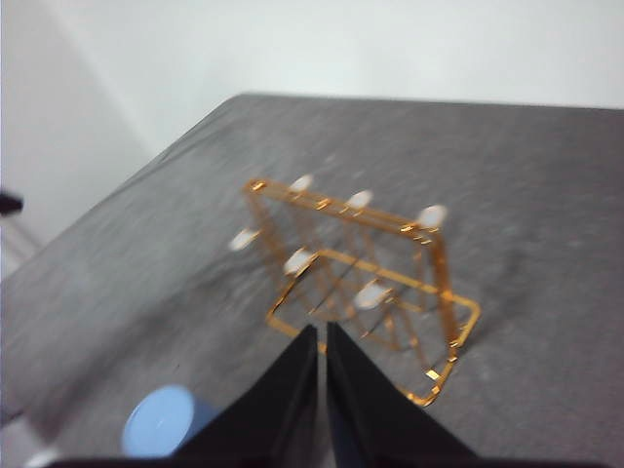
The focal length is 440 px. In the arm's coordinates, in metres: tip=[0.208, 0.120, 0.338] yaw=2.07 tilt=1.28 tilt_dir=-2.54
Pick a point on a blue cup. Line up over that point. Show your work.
Blue cup: pixel (170, 414)
Where the gripper would land: below the picture
Offset right in the picture ≈ -0.173 m
Offset up in the picture ≈ 0.093 m
Picture right, in the arm's axes = (cos(yaw), sin(yaw)) = (cos(2.07), sin(2.07)) = (-0.479, 0.878)
Picture up, in the arm's axes = (-sin(yaw), cos(yaw)) = (-0.878, -0.479)
Move = offset right · picture right + offset up · picture up = -0.173 · (-0.479, 0.878) + 0.093 · (-0.878, -0.479) = (0.001, -0.196) m
New position = tip + move = (0.208, 0.120) + (0.001, -0.196) = (0.209, -0.076) m
Distance to move = √(0.001² + (-0.196)²) = 0.196 m
Already lined up (within 0.02 m)? 0.196 ≥ 0.02, so no
